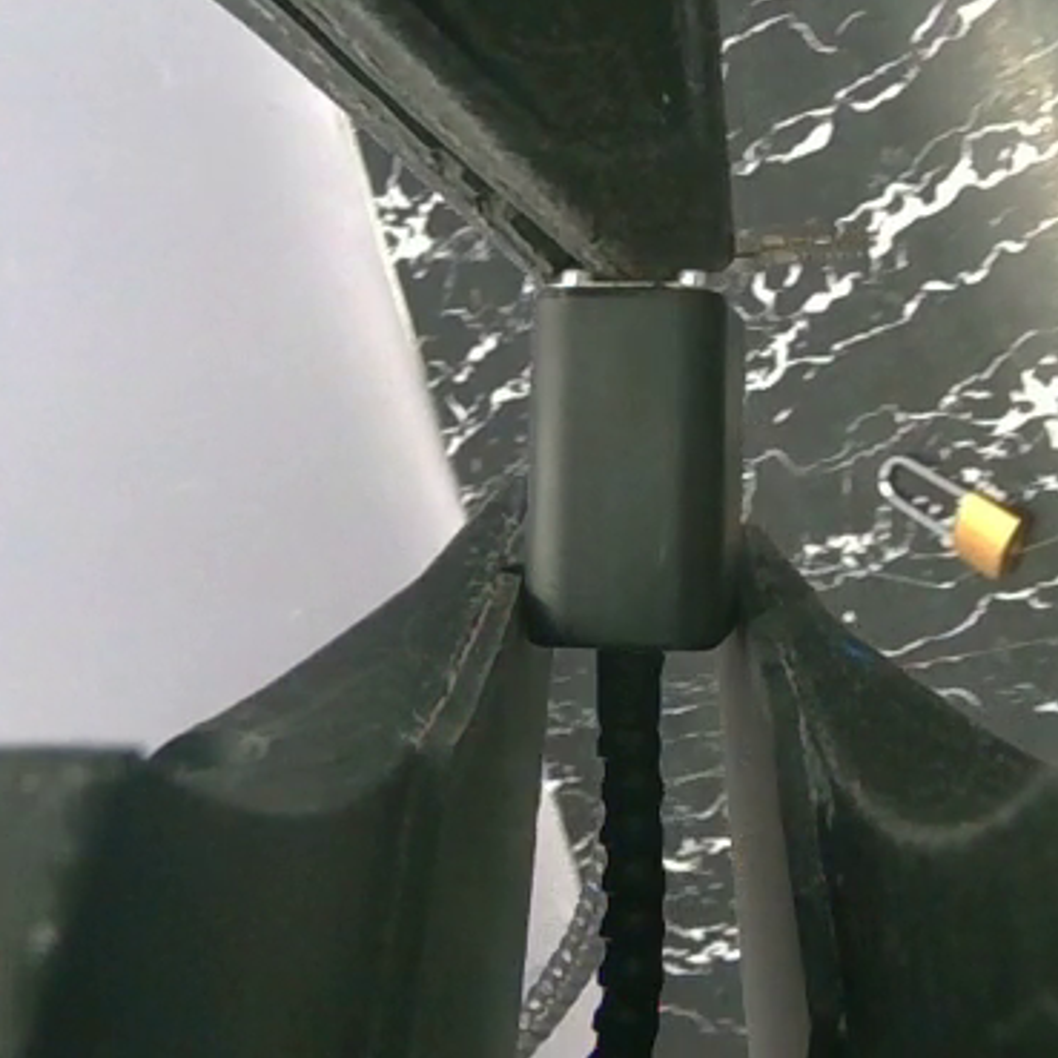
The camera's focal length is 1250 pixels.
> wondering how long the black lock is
3 centimeters.
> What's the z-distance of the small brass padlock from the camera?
The small brass padlock sits about 53 centimeters away.
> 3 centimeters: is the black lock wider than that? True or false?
False
